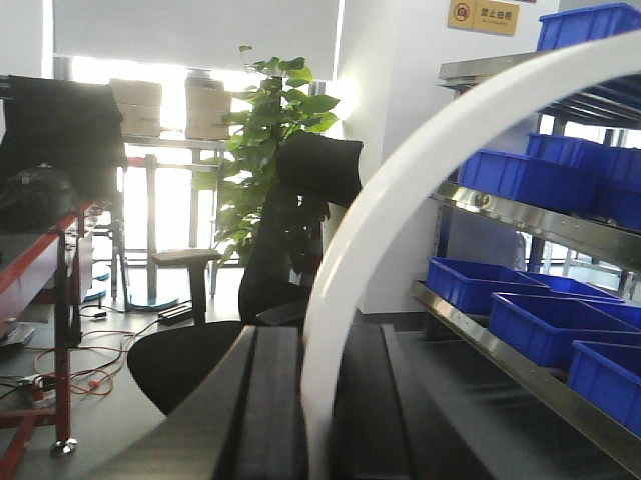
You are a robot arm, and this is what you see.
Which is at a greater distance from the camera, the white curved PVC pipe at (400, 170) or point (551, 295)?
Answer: point (551, 295)
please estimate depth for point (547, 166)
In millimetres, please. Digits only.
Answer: 1792
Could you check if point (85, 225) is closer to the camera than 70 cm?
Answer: no
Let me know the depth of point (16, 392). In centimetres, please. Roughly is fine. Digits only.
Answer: 186
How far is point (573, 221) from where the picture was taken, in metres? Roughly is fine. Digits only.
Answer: 1.54
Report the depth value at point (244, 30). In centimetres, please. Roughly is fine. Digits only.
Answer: 285
